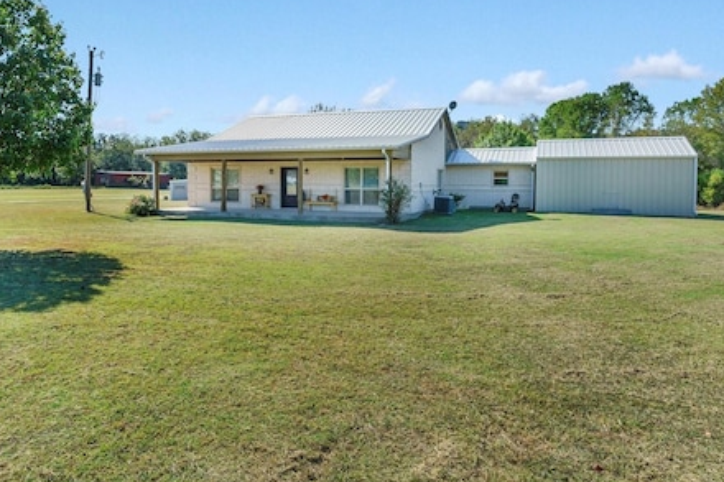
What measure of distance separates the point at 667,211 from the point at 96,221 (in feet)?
73.5

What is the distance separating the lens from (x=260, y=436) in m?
3.67

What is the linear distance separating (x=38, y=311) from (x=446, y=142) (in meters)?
22.6

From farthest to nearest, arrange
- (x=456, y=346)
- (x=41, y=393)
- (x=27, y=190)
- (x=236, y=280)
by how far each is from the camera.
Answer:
(x=27, y=190)
(x=236, y=280)
(x=456, y=346)
(x=41, y=393)

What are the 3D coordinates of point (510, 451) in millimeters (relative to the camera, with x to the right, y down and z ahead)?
(958, 1352, 3570)

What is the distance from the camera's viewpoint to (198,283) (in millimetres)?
7776

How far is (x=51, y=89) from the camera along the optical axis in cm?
1024

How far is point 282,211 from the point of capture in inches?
801

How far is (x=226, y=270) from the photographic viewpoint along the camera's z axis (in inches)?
345

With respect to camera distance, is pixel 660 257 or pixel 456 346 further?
pixel 660 257

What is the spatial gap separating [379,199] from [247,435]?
1602cm

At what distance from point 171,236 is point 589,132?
48.3 metres

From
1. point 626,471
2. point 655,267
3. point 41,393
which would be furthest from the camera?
point 655,267

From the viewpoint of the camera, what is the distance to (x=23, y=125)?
31.5 feet

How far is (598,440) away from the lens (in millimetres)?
3735

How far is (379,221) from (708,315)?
464 inches

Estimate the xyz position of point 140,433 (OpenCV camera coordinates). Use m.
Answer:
(-1.52, 1.31, 3.67)

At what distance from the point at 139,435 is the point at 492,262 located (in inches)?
298

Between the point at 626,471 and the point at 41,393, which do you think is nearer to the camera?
the point at 626,471

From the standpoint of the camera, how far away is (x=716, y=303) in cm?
718

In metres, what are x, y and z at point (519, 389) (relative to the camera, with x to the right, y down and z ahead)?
(1.27, 1.19, 4.45)

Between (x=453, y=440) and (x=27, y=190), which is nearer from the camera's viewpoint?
(x=453, y=440)

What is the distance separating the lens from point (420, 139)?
18.7m
